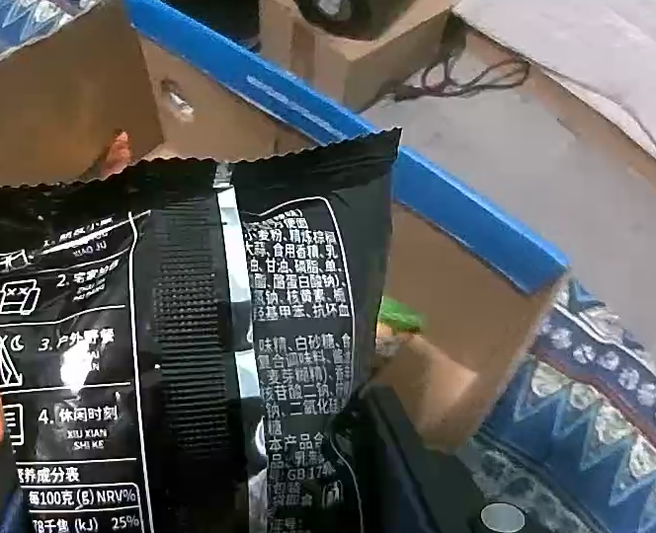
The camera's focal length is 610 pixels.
What distance separates the surface at (82, 248) from the surface at (251, 265)?
Around 2.9 centimeters

Would you say the surface at (311, 466) or the surface at (653, 337) is farther from the camera?
The surface at (653, 337)

Which is the far one, the surface at (251, 265) or the surface at (260, 39)?
The surface at (260, 39)

What is the depth value of the surface at (82, 248)?
Around 9.6 centimeters

Tell me how far it is between the surface at (311, 466) and the surface at (241, 513).
Around 1.4 centimeters

Camera-to-surface at (241, 513) range?
Around 9.2 centimeters

Compute the depth of the surface at (216, 274) in camera coordinates.
Around 9.8 centimeters

